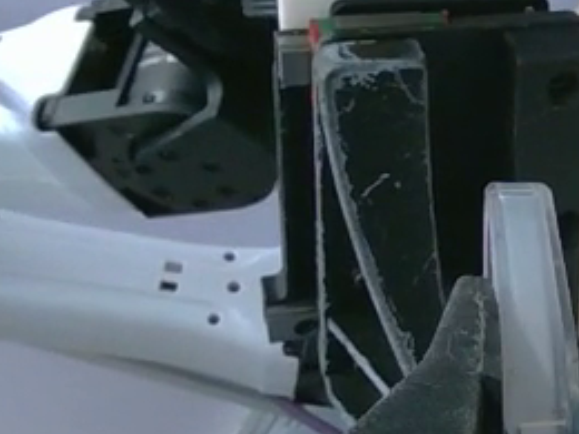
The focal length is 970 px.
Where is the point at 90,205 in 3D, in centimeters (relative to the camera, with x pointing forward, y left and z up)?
(37.6, 6.7, 0.4)

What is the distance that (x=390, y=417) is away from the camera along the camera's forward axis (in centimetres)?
9.3

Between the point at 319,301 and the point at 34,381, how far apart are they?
80.8 cm

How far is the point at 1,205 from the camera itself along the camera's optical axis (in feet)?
1.32

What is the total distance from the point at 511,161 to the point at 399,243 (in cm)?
3.0

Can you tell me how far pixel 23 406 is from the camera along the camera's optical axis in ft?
3.35

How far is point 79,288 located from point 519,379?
0.41m

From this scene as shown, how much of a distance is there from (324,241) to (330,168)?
20 mm

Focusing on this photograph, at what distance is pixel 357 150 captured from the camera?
0.20 m

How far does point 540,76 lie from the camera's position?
0.20m

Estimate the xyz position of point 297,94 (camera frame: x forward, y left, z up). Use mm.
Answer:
(219, -3, 27)

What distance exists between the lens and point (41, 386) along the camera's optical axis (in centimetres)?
100.6

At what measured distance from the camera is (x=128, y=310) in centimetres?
48.6

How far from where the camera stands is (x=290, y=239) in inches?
9.76

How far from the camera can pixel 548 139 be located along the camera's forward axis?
8.03 inches

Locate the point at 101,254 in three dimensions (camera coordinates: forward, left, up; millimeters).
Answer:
(496, 83, -18)
